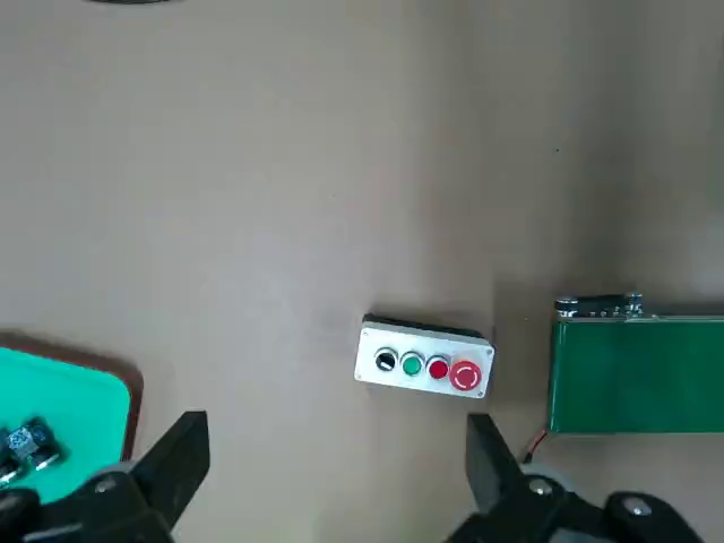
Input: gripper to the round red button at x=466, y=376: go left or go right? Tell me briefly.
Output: That's right.
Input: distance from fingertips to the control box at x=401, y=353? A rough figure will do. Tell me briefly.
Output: Around 16 inches, I'd say.
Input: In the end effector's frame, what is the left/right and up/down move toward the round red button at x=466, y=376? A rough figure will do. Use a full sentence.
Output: It's 5 inches to the right and 5 inches down in the gripper's frame.
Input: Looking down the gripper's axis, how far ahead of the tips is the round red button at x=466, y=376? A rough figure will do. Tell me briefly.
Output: Around 15 inches to go.
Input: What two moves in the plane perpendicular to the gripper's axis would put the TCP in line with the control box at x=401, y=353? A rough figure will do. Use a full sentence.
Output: Move the gripper 2 inches to the right and 4 inches down.
